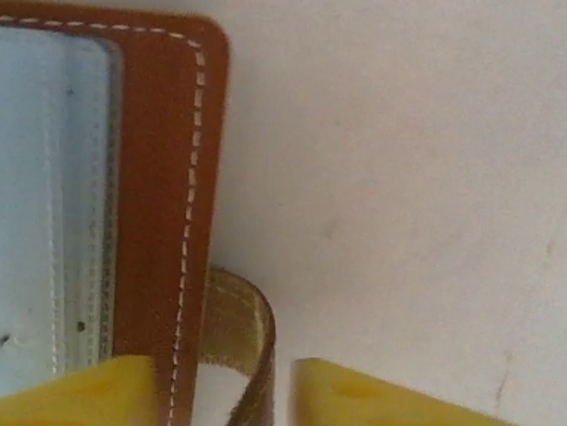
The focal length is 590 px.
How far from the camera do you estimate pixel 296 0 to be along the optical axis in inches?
3.40

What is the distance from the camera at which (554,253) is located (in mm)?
119

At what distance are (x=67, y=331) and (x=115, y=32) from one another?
0.052 meters

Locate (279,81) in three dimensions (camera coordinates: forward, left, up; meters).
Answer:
(0.091, 0.001, 0.021)

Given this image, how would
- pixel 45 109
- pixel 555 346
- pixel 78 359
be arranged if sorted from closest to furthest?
pixel 45 109 < pixel 78 359 < pixel 555 346

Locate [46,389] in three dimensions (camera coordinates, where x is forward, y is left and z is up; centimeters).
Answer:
(7.6, 3.2, -2.4)

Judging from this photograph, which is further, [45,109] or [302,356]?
[302,356]

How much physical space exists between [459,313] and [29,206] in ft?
0.273

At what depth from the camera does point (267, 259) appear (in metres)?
0.105

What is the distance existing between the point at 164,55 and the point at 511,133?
0.201 feet

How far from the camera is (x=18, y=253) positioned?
0.091 m

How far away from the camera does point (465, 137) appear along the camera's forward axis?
0.104 m

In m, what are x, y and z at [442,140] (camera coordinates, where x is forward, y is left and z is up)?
(0.103, -0.027, 0.012)

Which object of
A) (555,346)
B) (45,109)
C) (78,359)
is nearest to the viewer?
(45,109)

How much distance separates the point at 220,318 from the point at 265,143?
0.107ft

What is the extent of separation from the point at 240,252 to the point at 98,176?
28mm

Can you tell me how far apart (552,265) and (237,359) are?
0.210 ft

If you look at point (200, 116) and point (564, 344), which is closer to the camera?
point (200, 116)

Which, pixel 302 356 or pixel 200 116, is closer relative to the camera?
pixel 200 116

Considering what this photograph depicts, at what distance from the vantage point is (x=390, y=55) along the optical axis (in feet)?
0.308

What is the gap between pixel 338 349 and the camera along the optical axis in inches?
4.62

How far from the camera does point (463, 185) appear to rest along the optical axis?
10.8 centimetres

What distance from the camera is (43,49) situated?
79 mm
